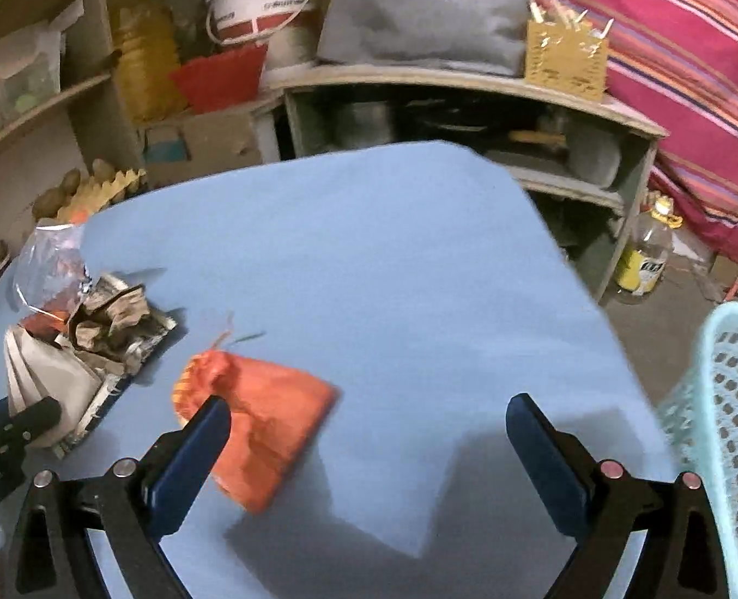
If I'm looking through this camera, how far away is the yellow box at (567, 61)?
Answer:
40.0 cm
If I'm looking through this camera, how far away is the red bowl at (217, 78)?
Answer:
51.5 cm
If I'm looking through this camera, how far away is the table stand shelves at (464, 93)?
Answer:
62.3 cm
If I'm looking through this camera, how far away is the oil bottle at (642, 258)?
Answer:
70.4 cm
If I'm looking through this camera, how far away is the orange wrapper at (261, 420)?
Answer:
13.2 cm
